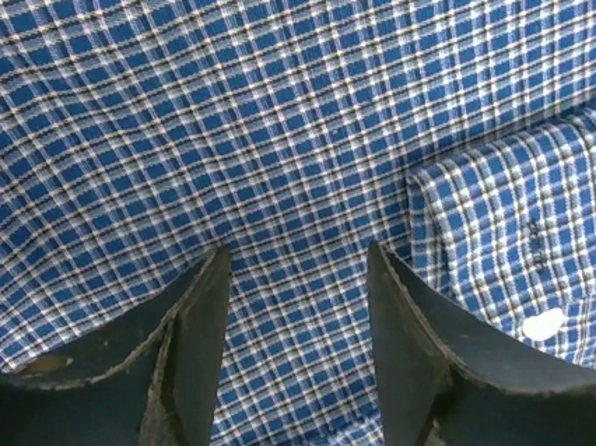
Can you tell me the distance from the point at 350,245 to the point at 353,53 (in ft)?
0.181

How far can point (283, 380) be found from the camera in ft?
0.577

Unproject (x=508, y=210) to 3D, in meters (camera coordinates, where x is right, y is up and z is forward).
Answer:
(0.059, 0.004, 0.154)

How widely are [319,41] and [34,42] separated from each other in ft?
0.218

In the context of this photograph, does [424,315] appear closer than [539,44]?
Yes

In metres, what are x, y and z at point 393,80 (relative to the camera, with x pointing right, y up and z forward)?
(0.025, 0.038, 0.143)

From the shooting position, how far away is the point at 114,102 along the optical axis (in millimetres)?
130

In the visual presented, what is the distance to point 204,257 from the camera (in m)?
0.144

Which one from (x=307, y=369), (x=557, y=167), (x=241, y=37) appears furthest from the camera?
(x=307, y=369)

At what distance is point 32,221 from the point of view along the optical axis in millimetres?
139

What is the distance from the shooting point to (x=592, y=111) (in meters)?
0.152

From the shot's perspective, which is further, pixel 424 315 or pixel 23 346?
pixel 23 346

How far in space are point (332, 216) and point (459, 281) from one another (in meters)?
0.042

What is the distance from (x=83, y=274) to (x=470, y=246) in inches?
4.20

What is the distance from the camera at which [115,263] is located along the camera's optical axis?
14.8 cm

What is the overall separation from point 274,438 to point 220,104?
0.114m

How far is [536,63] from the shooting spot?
5.80 inches

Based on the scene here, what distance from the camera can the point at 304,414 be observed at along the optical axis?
18.5 cm

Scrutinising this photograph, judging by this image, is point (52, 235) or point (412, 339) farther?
point (52, 235)

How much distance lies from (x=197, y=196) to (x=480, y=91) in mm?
82

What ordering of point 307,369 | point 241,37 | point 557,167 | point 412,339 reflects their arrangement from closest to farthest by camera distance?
point 412,339 < point 241,37 < point 557,167 < point 307,369

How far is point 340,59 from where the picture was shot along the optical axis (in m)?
0.138

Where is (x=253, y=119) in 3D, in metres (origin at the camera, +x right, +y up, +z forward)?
(-0.011, 0.027, 0.141)
